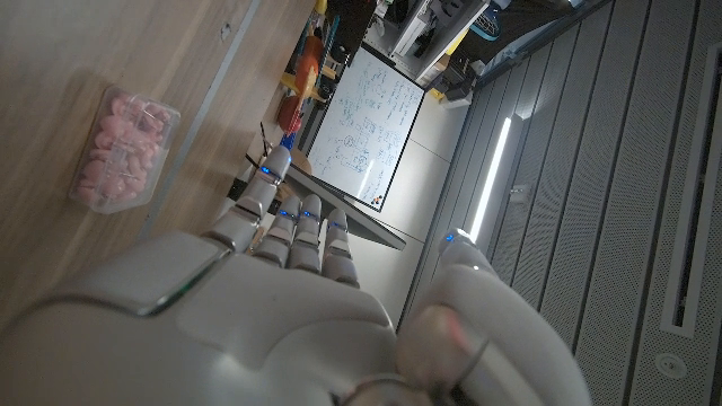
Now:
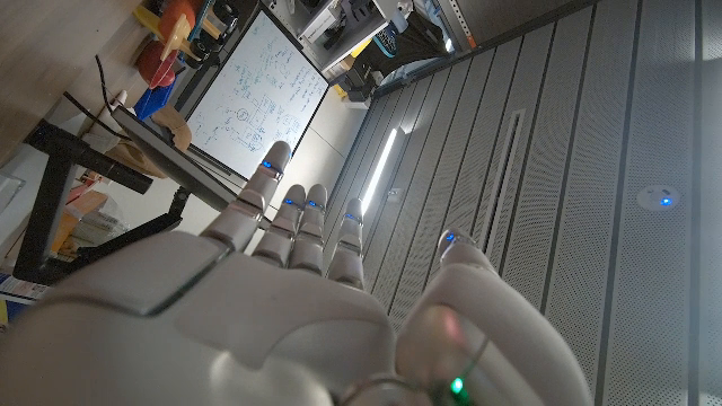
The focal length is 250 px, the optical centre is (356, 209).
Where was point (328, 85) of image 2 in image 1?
[424, 91]
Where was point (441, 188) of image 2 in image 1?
[590, 176]
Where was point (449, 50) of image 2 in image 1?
[575, 3]
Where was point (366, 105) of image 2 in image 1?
[467, 100]
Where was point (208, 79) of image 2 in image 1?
[319, 117]
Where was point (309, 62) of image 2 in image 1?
[403, 75]
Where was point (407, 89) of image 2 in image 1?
[518, 68]
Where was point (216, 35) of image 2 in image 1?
[333, 76]
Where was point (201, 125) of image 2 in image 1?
[318, 158]
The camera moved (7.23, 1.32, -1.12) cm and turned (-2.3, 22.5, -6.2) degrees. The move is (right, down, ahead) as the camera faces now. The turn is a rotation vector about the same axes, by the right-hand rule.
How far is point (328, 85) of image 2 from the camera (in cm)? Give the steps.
In image 1: (424, 91)
Lens distortion: small, but non-square pixels can throw off triangulation
Depth by eye ≈ 221.7 cm
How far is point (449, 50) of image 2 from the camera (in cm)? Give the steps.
In image 1: (575, 3)
Lens distortion: small, but non-square pixels can throw off triangulation
Depth by eye ≈ 209.4 cm
